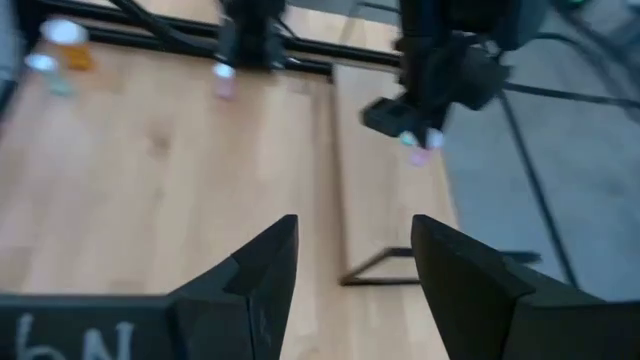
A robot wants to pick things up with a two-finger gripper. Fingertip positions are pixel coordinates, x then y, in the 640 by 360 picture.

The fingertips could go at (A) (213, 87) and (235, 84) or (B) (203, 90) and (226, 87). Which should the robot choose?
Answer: A

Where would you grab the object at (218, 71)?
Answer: [[210, 81], [237, 82]]

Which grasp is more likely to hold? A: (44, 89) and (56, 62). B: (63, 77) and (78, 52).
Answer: A

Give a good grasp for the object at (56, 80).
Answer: [[24, 79], [74, 71]]

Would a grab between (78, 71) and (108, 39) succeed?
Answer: No

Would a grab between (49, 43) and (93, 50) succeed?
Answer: Yes

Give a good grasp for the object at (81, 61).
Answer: [[48, 51], [94, 40]]

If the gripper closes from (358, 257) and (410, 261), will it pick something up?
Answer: Yes

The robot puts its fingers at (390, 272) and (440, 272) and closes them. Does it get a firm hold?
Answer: No

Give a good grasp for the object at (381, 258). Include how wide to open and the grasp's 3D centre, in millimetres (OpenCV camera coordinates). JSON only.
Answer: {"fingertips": [[382, 244], [386, 273]], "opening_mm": 32, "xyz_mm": [72, 93, 365]}

